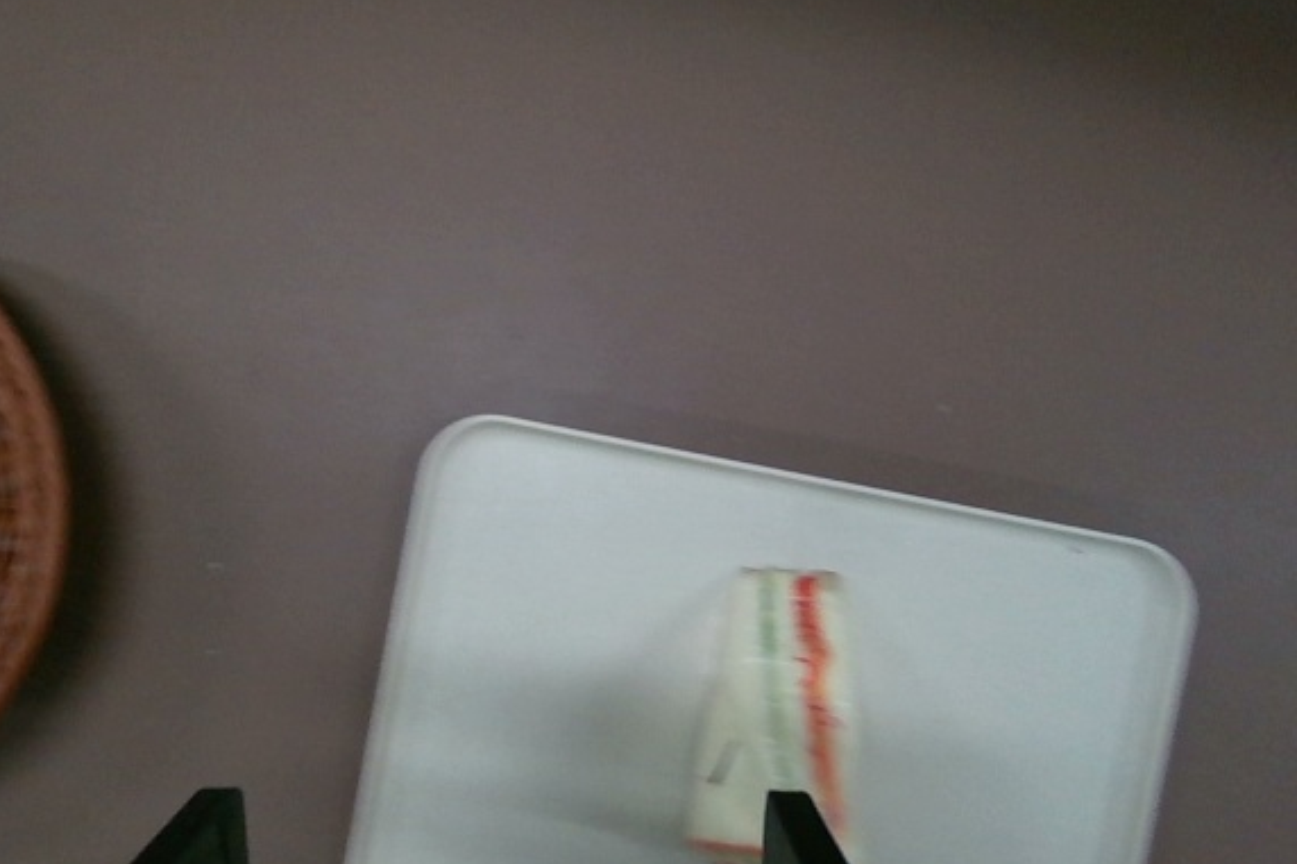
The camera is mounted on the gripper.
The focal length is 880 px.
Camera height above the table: 436 millimetres
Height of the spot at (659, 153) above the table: 0 millimetres
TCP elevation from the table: 272 millimetres
